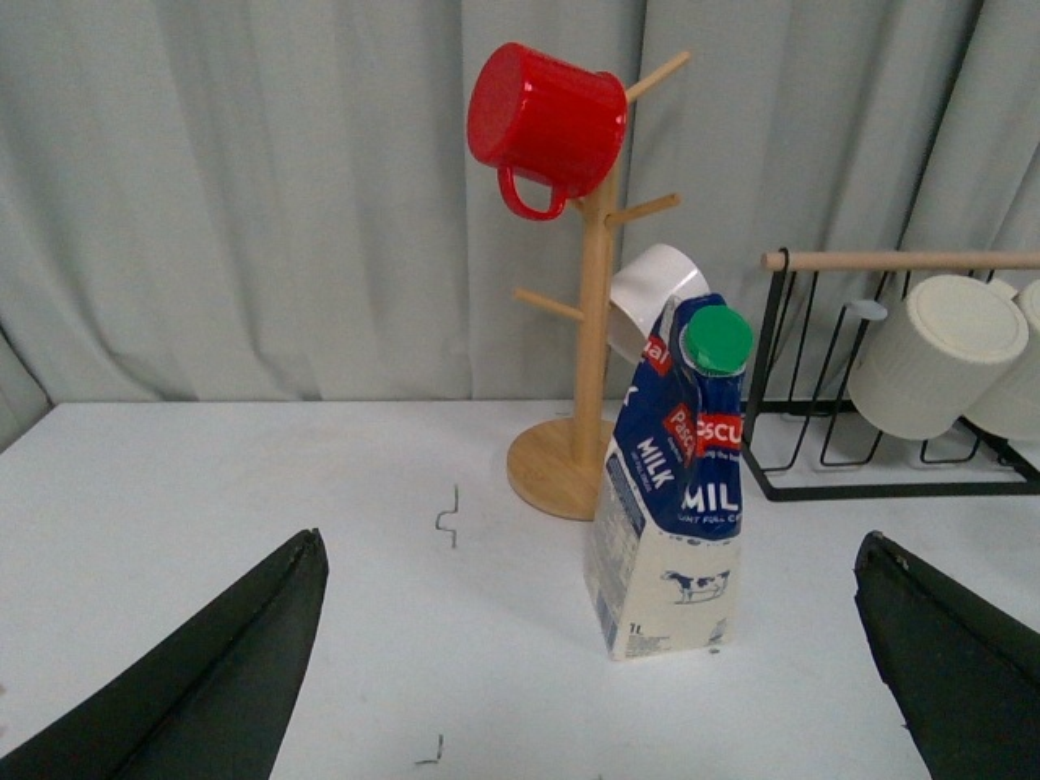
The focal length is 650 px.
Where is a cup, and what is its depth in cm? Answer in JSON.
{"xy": [546, 121], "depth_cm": 34.4}
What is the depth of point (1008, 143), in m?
0.477
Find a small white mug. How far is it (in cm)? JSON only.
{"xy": [948, 342], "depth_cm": 40.0}
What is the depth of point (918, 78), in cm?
45.8
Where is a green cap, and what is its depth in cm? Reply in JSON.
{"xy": [717, 340], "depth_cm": 27.9}
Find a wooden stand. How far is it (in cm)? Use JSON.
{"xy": [554, 463], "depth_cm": 51.4}
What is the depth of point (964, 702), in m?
0.079
